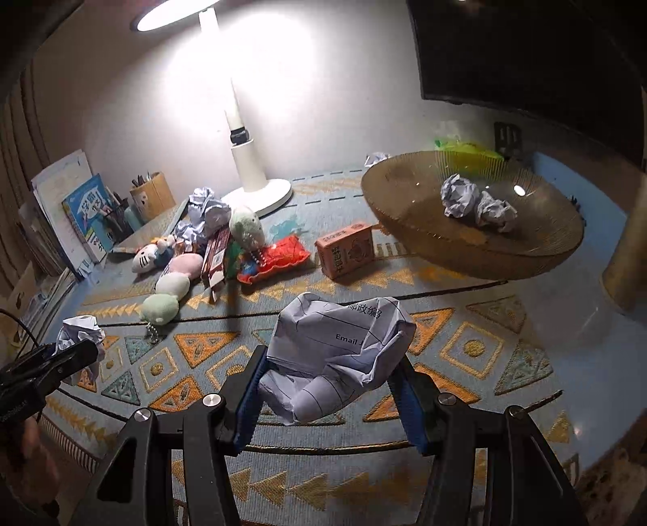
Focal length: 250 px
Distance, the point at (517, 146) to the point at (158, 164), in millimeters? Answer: That's roughly 815 mm.
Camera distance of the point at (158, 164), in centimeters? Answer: About 44.5 cm from the camera.
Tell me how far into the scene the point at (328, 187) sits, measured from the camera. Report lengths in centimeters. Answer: 43.2 cm.
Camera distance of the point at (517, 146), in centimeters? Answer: 34.9 cm.
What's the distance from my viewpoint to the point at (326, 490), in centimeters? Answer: I'd say 12.1 cm.
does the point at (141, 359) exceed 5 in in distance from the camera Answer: yes
